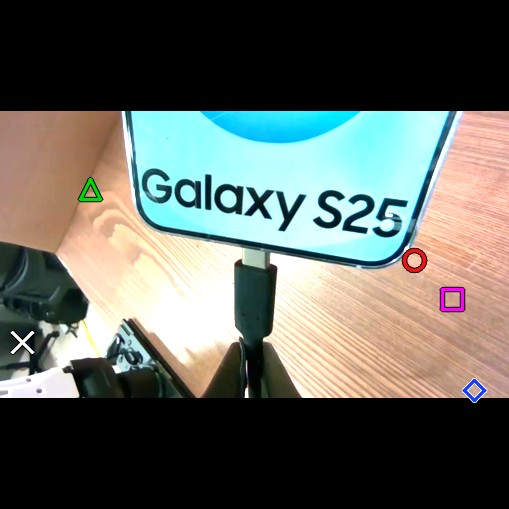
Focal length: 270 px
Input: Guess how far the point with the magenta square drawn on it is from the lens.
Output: Roughly 28.0cm.
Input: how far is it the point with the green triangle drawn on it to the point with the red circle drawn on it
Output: Roughly 75.9cm.
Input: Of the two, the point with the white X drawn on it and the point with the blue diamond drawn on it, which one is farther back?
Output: The point with the white X drawn on it.
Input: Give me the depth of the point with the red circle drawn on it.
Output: Roughly 30.5cm.
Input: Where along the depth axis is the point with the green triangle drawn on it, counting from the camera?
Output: Roughly 71.0cm.
